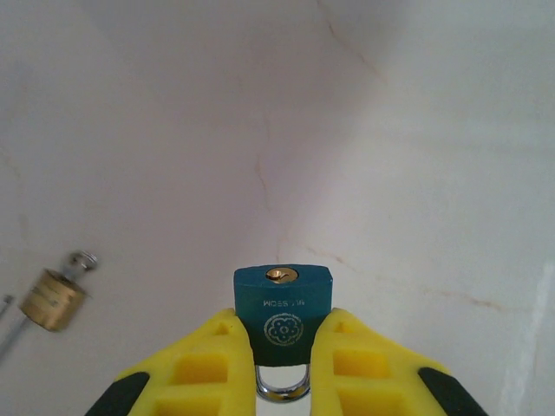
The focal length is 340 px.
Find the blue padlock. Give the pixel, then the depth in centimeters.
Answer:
(284, 305), 8.4 centimeters

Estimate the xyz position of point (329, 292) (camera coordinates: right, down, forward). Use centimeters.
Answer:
(1.3, 2.2, 8.8)

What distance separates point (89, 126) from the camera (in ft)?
0.822

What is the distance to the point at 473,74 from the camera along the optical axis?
0.217 meters

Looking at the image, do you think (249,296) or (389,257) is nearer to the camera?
(249,296)

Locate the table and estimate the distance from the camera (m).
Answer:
[408,156], 0.205 m

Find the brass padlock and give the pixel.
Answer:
(51, 299)

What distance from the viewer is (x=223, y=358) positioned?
0.071 m

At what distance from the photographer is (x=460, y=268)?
0.180 meters

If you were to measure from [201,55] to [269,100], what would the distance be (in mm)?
71

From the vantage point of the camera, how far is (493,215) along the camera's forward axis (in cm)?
18.6

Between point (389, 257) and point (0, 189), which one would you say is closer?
point (389, 257)

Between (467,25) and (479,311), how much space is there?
0.619ft

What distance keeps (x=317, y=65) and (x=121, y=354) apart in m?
0.222

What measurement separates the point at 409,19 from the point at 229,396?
0.875ft

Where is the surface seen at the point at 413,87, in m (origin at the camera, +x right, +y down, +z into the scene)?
(0.088, -0.078, 0.221)

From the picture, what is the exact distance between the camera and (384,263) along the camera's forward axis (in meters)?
0.186

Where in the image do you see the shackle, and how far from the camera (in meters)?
(282, 387), 0.098 meters

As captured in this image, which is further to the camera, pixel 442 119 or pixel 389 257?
pixel 442 119

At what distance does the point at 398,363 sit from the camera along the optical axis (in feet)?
0.214

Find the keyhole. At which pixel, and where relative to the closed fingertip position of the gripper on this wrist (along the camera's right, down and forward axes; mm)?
[282,275], offset (0, -17, -5)

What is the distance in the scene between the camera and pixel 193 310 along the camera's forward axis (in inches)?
7.61
